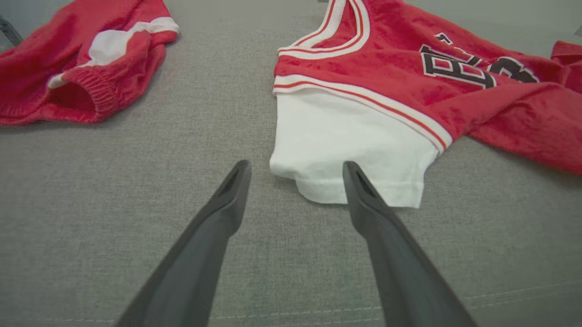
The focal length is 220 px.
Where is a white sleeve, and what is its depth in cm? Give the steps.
Location: (354, 149)
Endpoints: (276, 131), (423, 181)
Span in the image = √((423 - 276)² + (181 - 131)²) = 155 px
True span ≈ 11.0 cm
Depth = focal length · true span / span in the image = 220 · 11.0 / 155 = 15.6 cm
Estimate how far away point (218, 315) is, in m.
0.124
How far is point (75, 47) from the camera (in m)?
0.206
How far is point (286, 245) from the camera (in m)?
0.144
